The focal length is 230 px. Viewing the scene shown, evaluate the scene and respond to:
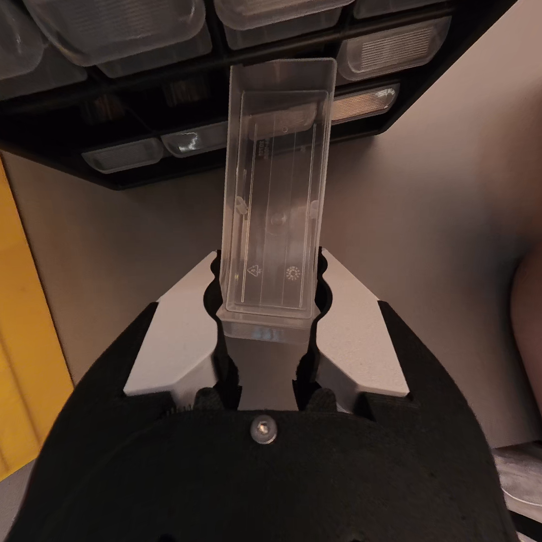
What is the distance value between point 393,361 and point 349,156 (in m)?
0.212

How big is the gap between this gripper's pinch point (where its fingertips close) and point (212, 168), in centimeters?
11.2

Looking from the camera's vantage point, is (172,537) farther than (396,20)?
No

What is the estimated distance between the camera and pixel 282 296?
14.0 centimetres

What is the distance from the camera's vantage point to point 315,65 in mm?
118

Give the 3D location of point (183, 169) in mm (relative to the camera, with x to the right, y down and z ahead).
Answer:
(-79, -92, 206)

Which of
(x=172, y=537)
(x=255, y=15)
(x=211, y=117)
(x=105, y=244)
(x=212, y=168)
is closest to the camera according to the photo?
(x=172, y=537)

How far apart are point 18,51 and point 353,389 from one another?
0.158 meters

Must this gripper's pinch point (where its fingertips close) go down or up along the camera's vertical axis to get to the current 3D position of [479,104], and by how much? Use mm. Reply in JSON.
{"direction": "up", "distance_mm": 145}

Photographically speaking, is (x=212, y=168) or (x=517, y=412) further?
(x=517, y=412)

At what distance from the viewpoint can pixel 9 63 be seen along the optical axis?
0.082m

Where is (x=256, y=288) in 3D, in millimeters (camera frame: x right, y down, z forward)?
(-9, 11, 143)

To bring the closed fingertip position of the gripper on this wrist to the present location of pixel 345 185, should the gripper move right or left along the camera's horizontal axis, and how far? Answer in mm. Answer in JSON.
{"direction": "right", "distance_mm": 75}

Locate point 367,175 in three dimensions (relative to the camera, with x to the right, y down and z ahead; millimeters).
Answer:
(96, -94, 225)

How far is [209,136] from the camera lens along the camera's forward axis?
6.65 inches

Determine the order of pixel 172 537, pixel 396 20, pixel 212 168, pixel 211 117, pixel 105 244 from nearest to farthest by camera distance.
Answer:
1. pixel 172 537
2. pixel 396 20
3. pixel 211 117
4. pixel 212 168
5. pixel 105 244

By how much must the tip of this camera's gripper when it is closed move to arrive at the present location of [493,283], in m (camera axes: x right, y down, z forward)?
(0.232, 0.028, 0.083)

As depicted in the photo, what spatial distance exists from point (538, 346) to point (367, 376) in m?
0.293

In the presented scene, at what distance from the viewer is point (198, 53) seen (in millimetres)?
108

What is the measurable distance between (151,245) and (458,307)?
32.5 centimetres

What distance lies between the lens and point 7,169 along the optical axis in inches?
8.79

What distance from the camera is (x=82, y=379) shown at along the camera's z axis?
0.064m

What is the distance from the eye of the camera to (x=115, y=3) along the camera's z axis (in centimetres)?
7.6

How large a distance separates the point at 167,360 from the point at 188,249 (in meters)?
0.178

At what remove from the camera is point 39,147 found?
13.6 centimetres

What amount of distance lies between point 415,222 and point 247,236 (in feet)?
0.598

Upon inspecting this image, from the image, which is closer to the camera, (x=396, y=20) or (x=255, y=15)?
(x=255, y=15)
